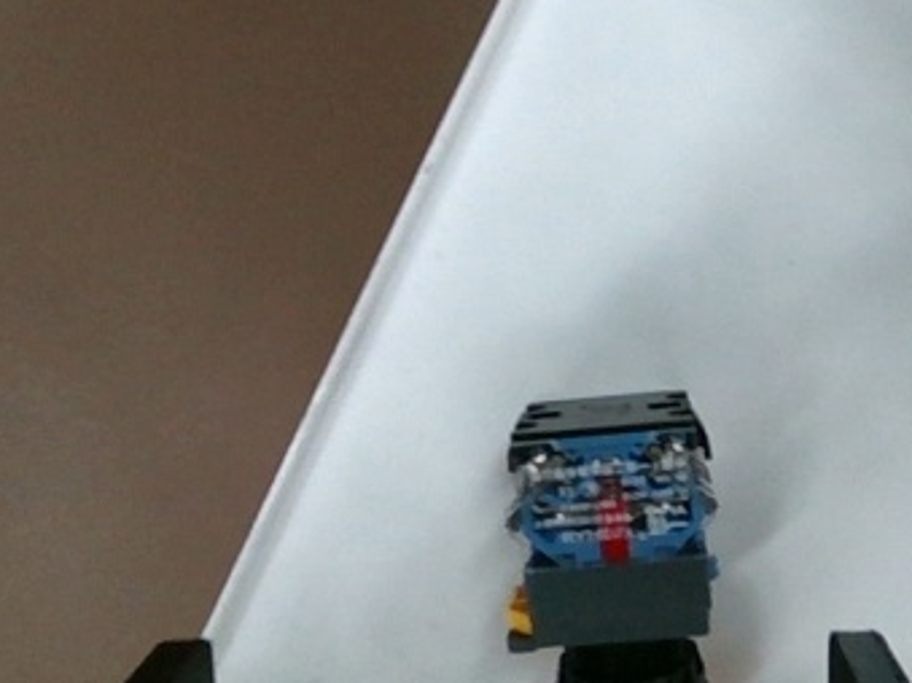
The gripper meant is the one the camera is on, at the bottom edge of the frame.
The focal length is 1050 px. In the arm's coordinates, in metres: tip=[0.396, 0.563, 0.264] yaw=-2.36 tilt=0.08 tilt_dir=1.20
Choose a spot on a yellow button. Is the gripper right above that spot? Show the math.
Yellow button: pixel (620, 555)
Where the gripper would land: (551, 543)
Offset right in the image ≈ 0.013 m
Offset up in the image ≈ -0.003 m
Image right, in the arm's axes = (cos(yaw), sin(yaw)) = (cos(-2.36), sin(-2.36)) = (-0.710, -0.704)
Image up, in the arm's axes = (-sin(yaw), cos(yaw)) = (0.704, -0.710)
Move = offset right × image right + offset up × image up = 0.013 × (-0.710, -0.704) + (-0.003) × (0.704, -0.710) = (-0.011, -0.007) m
Target = tip + move = (0.396, 0.563) + (-0.011, -0.007) = (0.385, 0.556) m
Distance to move = √((-0.011)² + (-0.007)²) = 0.013 m
Lined up (within 0.02 m)? 0.013 < 0.02, so yes
